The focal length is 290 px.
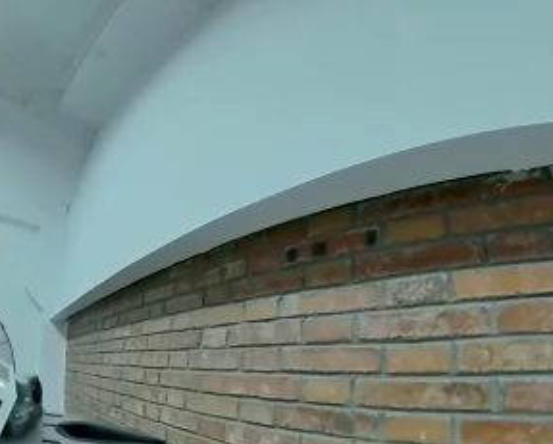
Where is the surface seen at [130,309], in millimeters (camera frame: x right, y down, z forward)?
(-618, 320, 1182)

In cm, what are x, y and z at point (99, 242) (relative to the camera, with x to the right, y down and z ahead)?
(-76.4, 4.5, 126.9)

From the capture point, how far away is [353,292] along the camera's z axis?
50.5 centimetres

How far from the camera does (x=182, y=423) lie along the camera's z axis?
710 millimetres

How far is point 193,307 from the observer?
84.1 cm

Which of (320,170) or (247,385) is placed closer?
(320,170)

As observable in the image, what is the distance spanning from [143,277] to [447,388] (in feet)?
3.39

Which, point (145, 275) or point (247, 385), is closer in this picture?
point (247, 385)

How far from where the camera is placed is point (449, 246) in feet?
1.38

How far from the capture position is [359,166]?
445mm

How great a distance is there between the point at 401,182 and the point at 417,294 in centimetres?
18.6

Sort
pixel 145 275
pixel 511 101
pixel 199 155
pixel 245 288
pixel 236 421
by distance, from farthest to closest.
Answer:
pixel 145 275, pixel 199 155, pixel 245 288, pixel 236 421, pixel 511 101

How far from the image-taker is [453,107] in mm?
369

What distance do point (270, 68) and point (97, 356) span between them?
4.873 feet

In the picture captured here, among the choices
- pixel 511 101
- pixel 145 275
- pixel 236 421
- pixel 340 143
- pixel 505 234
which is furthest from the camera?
pixel 145 275

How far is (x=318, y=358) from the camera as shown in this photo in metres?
0.50

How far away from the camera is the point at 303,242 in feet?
2.10

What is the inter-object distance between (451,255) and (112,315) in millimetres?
1442

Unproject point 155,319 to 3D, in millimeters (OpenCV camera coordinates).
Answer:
(-434, 309, 995)

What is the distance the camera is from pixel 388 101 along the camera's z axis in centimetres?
45.1

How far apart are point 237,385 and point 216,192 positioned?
431mm

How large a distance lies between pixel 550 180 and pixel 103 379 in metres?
1.74

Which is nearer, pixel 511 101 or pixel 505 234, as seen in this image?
pixel 511 101
